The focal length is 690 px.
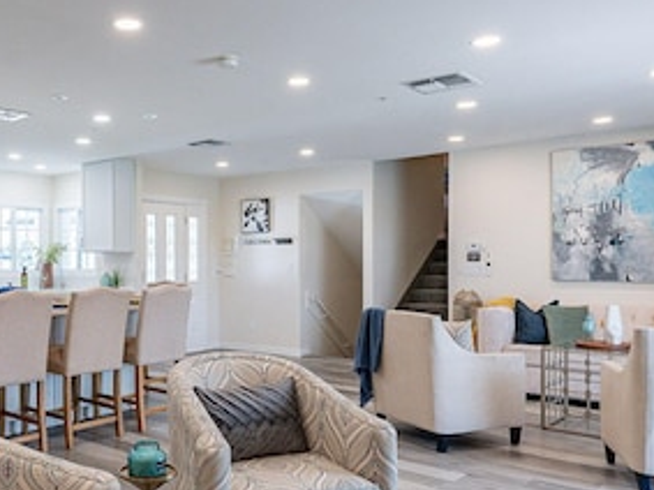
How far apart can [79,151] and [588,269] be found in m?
5.18

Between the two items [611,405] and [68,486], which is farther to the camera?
[611,405]

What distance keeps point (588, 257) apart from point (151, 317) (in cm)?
430

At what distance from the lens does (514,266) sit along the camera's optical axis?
7.64m

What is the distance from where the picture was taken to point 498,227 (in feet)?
25.4

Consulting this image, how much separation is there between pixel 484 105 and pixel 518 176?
2.10 meters

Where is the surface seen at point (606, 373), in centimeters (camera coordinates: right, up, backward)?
(158, -76, -452)

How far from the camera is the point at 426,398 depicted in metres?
4.77

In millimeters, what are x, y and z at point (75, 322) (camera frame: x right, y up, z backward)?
(-1697, -525, -4405)

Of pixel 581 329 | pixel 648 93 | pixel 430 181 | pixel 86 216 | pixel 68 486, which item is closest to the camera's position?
pixel 68 486

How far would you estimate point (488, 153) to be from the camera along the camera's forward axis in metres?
7.83

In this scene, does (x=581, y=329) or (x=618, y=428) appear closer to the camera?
(x=618, y=428)

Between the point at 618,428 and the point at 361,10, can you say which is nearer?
the point at 361,10

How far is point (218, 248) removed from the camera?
9.84m

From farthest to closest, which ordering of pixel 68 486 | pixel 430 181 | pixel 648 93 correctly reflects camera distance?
pixel 430 181 → pixel 648 93 → pixel 68 486

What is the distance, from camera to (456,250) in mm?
8000

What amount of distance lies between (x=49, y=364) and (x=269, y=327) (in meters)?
5.12

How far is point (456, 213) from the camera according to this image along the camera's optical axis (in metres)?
8.03

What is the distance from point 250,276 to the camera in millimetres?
9643

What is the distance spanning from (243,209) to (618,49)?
604cm

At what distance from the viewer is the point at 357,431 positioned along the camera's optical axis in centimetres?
278

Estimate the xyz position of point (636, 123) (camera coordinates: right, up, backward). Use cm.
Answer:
(257, 104, -675)

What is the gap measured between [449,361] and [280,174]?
5.15 m
